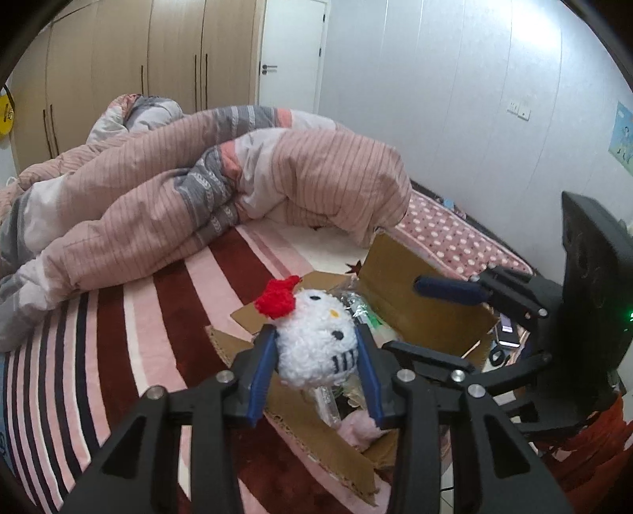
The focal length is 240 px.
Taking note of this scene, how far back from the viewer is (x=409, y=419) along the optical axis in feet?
0.190

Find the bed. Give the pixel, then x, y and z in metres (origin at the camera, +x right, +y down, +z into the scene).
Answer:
(166, 316), at (-0.247, 0.082, 0.342)

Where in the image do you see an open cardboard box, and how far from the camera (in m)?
(431, 312), 0.219 m

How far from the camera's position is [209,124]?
0.434m

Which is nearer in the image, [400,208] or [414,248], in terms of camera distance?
[400,208]

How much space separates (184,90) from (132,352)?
1.858 meters

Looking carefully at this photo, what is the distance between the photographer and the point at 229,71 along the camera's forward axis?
4.381ft

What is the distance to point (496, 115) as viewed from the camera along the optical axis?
1075 millimetres

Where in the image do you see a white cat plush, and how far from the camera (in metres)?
[317,344], 0.103 metres

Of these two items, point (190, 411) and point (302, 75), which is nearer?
point (190, 411)

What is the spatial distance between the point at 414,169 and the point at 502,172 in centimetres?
80.9

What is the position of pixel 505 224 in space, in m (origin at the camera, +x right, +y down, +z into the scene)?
(1.416, -0.323, 1.384)

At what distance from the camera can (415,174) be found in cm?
189.9

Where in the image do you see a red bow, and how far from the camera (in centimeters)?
(277, 303), 11.7 centimeters

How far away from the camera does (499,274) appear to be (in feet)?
0.498

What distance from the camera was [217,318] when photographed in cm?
35.0

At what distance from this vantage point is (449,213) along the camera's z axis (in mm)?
658

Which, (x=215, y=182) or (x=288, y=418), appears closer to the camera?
(x=288, y=418)

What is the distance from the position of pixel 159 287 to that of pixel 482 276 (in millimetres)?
485

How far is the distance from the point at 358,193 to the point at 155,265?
15.73 inches

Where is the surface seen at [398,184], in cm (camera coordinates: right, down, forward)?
(14.8, -14.8, 39.6)
